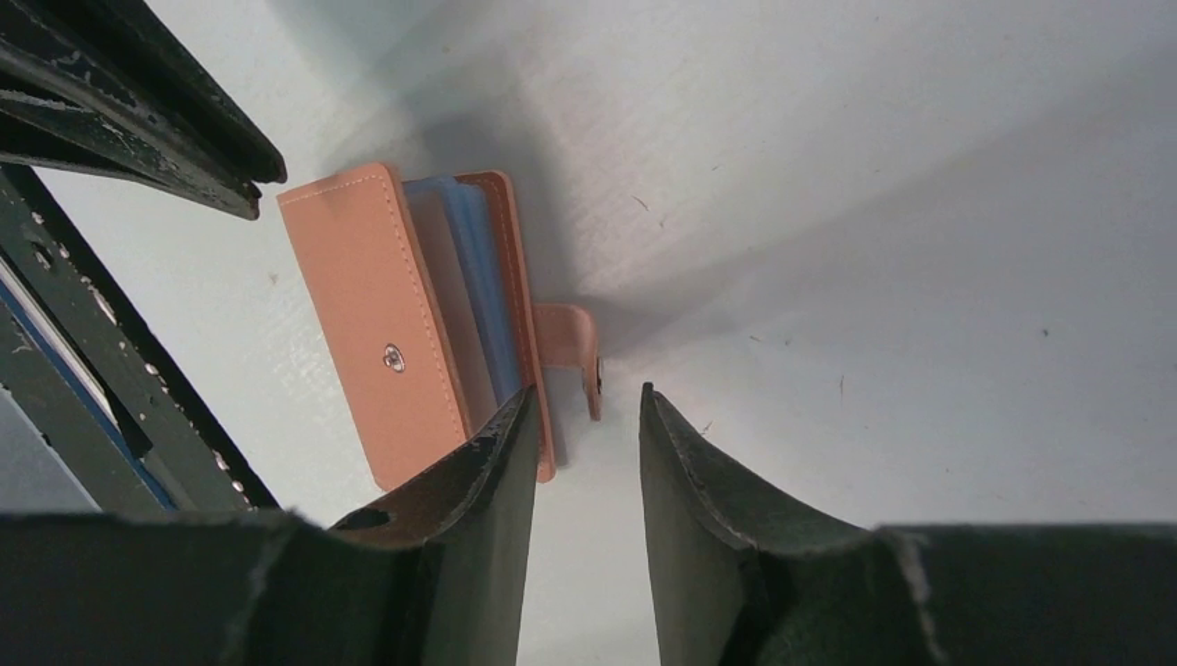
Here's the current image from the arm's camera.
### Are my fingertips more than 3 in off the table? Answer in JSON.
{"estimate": false}

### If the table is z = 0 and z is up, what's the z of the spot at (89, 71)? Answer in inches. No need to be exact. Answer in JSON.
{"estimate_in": 3}

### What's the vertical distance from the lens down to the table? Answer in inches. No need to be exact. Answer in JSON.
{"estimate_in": 6}

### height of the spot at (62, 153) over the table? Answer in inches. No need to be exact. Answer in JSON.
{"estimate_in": 3}

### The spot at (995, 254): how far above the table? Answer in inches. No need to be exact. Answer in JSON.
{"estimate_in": 0}

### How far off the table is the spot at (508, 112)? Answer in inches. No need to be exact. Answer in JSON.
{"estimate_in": 0}

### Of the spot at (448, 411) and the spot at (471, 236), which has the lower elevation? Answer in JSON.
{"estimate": "spot at (471, 236)"}

